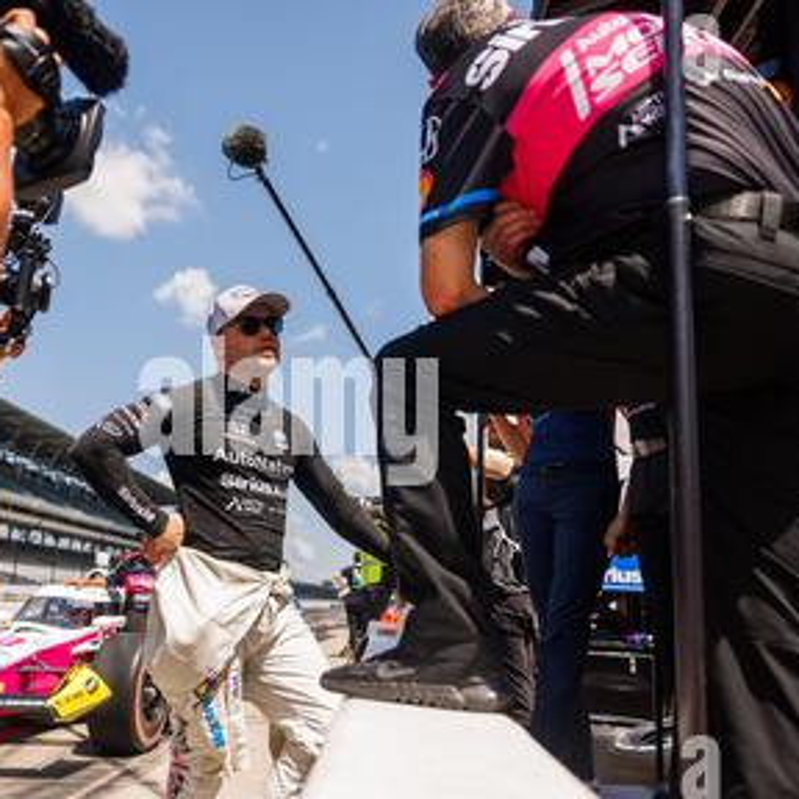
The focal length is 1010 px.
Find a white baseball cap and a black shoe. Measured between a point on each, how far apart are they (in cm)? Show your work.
White baseball cap: pixel (242, 306), depth ≈ 285.7 cm
Black shoe: pixel (420, 683), depth ≈ 143.1 cm
Gap across the image ≈ 79.5 cm
Depth gap = 285.7 - 143.1 = 142.6 cm
Straight-line distance = sqrt(gap across the image^2 + depth gap^2) = sqrt(79.5^2 + 142.6^2) = 163.3 cm
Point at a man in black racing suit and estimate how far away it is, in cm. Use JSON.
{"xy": [234, 547], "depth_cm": 258.8}
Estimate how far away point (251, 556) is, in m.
2.60
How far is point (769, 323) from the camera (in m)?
1.34
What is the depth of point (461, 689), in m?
1.41
